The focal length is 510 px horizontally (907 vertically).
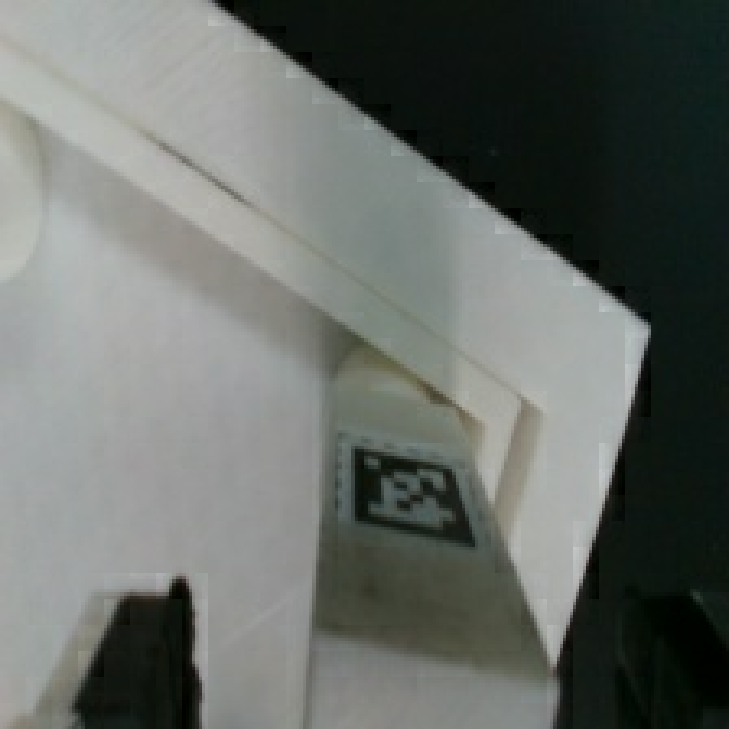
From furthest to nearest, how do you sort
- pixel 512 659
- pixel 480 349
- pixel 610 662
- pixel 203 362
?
pixel 610 662
pixel 203 362
pixel 480 349
pixel 512 659

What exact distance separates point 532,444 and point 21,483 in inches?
5.66

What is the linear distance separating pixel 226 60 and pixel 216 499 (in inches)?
2.91

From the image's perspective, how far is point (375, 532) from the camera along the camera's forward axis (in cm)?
8.2

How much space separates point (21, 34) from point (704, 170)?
6.93 inches

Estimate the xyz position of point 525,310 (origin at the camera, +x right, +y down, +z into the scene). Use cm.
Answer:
(3.8, -0.6, 12.4)

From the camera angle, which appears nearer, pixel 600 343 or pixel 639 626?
pixel 639 626

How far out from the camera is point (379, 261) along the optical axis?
4.74 inches

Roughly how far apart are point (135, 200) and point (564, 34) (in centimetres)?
12.1

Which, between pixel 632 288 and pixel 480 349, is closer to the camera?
pixel 480 349

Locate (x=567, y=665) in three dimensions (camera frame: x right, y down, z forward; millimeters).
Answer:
(64, 56, 167)

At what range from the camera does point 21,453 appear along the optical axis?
0.15 metres

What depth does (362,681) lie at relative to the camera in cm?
6.4

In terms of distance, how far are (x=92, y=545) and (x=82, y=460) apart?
15 mm

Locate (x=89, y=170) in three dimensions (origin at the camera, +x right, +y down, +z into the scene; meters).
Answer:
(-0.076, -0.029, 0.140)

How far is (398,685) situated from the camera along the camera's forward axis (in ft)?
0.21

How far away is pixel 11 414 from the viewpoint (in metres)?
0.15

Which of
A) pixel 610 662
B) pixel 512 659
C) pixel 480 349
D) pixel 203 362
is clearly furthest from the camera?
pixel 610 662

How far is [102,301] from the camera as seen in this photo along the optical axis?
0.14 metres

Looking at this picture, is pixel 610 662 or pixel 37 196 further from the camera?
pixel 610 662

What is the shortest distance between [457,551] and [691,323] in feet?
0.37

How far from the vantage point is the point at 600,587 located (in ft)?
0.54

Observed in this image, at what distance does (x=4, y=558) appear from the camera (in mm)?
152
